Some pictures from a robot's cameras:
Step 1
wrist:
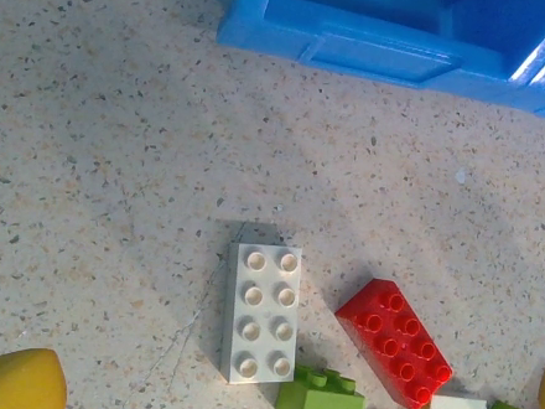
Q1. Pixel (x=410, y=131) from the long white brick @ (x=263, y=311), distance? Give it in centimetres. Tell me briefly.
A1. ~13.8 cm

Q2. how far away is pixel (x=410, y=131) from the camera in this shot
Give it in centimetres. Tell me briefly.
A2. Looks like 28.0 cm.

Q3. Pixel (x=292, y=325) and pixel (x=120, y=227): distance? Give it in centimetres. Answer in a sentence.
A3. They're about 9.2 cm apart.

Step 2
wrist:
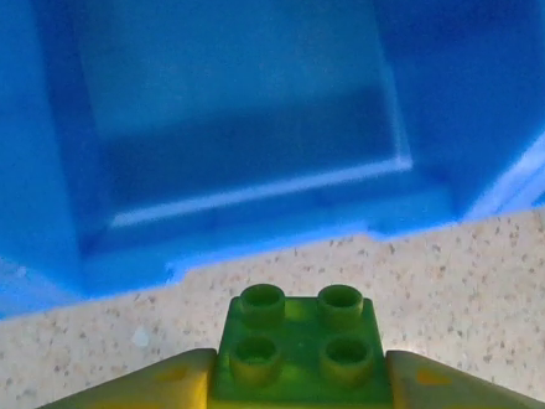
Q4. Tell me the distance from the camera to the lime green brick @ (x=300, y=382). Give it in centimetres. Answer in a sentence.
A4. It's about 8.5 cm away.

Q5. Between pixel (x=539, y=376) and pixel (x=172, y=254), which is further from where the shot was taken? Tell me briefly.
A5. Probably pixel (x=539, y=376).

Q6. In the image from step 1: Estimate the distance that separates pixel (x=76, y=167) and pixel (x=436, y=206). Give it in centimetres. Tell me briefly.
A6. About 19.7 cm apart.

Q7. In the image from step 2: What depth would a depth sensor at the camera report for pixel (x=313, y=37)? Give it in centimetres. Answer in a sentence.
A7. Its depth is about 20.3 cm.

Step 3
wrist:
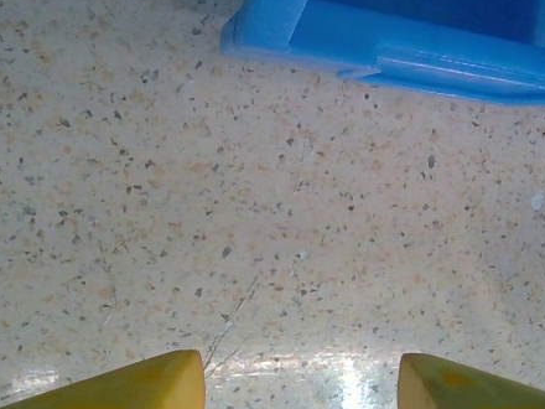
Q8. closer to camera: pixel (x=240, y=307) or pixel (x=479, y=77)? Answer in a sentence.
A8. Pixel (x=479, y=77) is closer.

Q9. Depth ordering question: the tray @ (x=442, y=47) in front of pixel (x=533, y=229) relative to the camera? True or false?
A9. True

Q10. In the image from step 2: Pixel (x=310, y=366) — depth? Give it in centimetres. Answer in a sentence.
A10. It's 8.8 cm away.

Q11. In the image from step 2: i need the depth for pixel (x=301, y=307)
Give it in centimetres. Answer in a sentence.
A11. Pixel (x=301, y=307) sits about 10.2 cm away.

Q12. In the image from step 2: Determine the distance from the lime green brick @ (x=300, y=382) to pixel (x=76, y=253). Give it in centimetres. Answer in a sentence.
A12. My estimate is 10.0 cm.

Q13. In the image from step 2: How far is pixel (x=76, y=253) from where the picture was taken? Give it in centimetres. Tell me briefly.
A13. Looks like 15.7 cm.

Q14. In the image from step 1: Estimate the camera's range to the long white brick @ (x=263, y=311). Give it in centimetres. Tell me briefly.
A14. 22.4 cm, roughly.

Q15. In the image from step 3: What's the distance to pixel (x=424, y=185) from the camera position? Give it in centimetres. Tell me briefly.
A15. Depth: 20.6 cm.

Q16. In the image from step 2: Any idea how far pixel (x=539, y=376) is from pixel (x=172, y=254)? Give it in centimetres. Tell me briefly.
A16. ~20.2 cm

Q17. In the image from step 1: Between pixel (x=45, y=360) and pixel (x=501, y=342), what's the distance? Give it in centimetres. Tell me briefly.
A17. Roughly 27.9 cm in a straight line.

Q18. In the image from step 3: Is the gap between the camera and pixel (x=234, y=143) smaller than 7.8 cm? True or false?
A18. False

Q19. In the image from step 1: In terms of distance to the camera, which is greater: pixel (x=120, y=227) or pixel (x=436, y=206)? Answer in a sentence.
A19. The farther one is pixel (x=436, y=206).

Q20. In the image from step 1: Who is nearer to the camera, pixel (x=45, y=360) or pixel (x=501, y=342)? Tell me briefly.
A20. Pixel (x=45, y=360), by the look of it.

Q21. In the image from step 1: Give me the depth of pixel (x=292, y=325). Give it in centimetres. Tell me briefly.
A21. Looks like 22.9 cm.

